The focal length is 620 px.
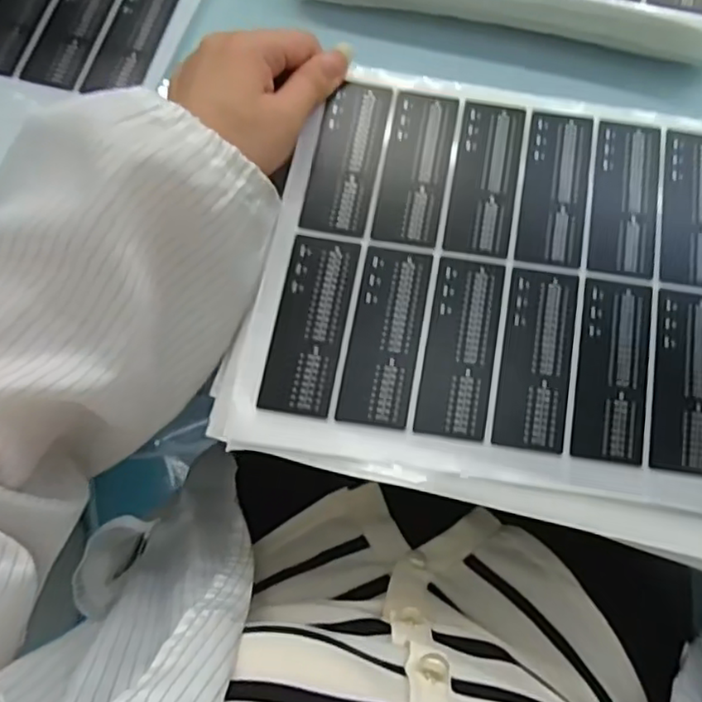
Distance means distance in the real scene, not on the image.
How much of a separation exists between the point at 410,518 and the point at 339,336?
0.156 m

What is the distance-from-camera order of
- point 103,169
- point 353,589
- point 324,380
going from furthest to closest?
point 353,589 > point 324,380 > point 103,169

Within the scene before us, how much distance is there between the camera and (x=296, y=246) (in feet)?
1.100

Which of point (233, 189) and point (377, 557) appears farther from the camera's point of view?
point (377, 557)

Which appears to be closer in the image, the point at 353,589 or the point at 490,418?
the point at 490,418

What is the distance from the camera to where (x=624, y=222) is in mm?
316

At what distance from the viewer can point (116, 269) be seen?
11.88 inches

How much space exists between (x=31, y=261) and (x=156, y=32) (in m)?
0.186

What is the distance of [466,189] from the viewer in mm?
331

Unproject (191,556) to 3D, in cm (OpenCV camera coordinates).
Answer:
(-8.9, 11.9, 39.6)

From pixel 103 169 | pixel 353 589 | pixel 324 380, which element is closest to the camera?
pixel 103 169

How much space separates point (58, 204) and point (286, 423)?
14.1cm

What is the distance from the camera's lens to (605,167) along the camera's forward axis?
0.324 m

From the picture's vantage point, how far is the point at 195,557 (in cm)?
39.2

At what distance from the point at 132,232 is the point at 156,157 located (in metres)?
0.035

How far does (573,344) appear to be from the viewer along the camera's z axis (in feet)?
1.003

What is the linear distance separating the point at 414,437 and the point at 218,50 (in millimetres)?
219

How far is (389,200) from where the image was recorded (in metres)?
0.335

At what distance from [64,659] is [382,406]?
177mm

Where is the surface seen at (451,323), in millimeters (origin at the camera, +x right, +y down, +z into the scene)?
(53, -15, 316)

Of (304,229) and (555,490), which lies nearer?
(555,490)

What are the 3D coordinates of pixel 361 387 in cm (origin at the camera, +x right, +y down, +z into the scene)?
(0.8, 1.7, 31.6)

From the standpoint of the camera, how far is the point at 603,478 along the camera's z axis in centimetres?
29.1
